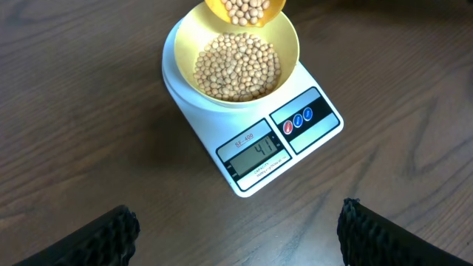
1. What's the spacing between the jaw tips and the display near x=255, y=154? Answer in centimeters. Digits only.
17.3
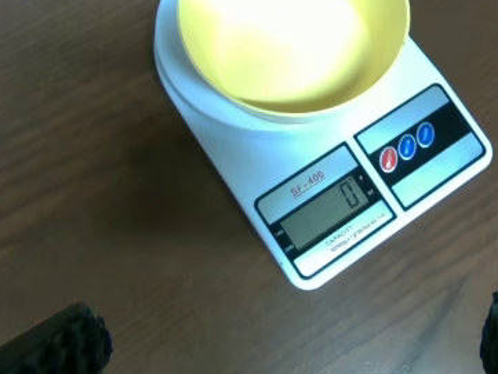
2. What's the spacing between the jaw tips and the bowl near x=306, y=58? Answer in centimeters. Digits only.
20.0
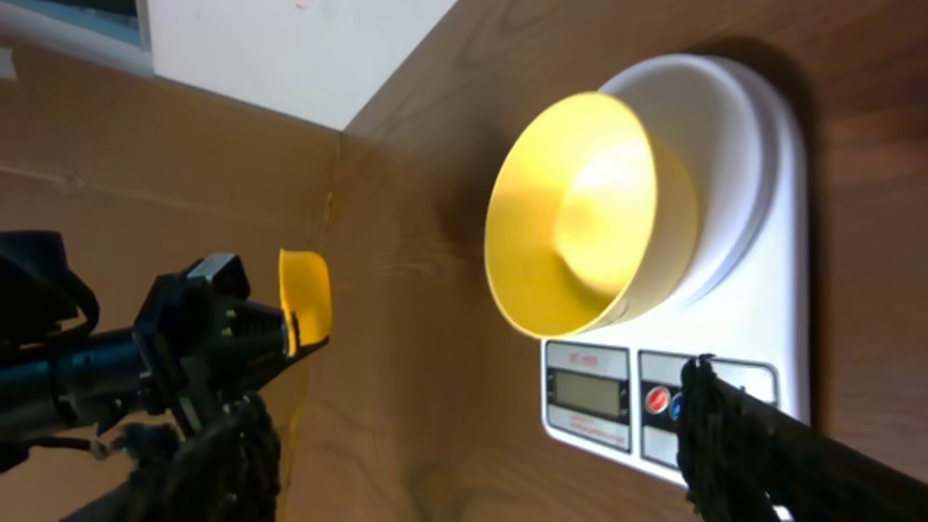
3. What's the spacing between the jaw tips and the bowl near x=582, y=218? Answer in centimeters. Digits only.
20.1
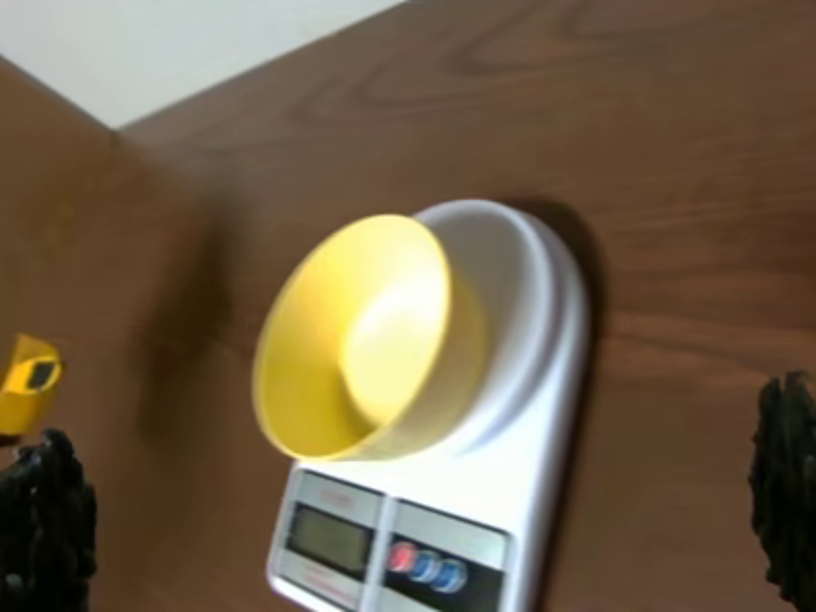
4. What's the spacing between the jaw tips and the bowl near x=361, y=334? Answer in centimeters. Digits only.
26.5
